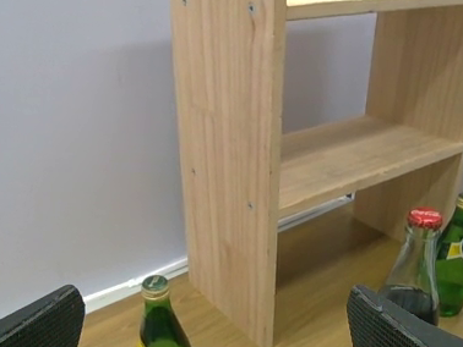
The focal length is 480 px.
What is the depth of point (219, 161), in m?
0.60
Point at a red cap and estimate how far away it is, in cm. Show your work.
Pixel: (420, 218)
Opposite edges: (408, 216), (441, 220)
Size in the image = sqrt((441 - 408)^2 + (220 - 216)^2) = 33 px
Physical size ≈ 2.6 cm
Depth = focal length * physical size / size in the image = 480 * 2.6 / 33 = 37.8 cm
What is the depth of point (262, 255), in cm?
58.3
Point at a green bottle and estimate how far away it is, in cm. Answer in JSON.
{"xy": [456, 255], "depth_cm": 65.5}
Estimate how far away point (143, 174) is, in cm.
73.7
